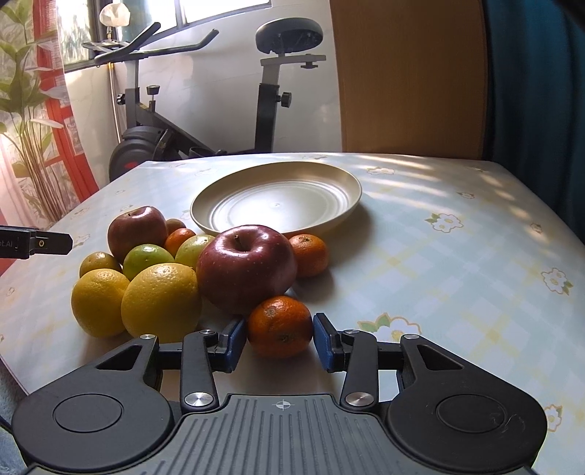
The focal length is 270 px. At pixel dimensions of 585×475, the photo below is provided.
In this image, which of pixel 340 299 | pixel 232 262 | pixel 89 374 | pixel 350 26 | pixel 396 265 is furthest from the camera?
pixel 350 26

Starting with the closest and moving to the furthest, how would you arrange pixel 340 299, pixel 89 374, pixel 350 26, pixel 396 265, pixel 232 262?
1. pixel 89 374
2. pixel 232 262
3. pixel 340 299
4. pixel 396 265
5. pixel 350 26

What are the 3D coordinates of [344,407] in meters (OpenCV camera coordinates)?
(0.015, 0.036, 0.058)

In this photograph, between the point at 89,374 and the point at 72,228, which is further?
the point at 72,228

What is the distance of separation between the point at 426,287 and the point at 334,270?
0.257 feet

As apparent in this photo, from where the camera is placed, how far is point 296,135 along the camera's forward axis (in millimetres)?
1100

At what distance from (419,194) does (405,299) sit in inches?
7.59

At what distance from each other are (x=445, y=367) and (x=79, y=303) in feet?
0.710

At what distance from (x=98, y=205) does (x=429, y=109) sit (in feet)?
2.254

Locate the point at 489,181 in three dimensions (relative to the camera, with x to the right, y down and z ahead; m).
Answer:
(0.344, -0.125, 0.344)

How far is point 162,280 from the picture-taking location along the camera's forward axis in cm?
16.4

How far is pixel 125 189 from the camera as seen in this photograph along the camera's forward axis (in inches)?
19.67

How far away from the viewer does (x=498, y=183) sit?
334 millimetres

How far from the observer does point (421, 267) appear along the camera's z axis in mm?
215

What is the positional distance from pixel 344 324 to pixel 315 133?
3.492 ft

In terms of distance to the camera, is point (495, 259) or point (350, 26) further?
point (350, 26)

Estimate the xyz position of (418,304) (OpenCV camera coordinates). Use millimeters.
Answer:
(103, 36, 185)

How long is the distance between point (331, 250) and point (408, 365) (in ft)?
0.595

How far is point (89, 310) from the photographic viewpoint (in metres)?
0.158

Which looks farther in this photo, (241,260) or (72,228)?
(72,228)

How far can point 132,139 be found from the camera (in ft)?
3.112

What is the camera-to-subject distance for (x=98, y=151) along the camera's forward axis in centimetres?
110.0

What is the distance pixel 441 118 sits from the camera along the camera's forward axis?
0.429m
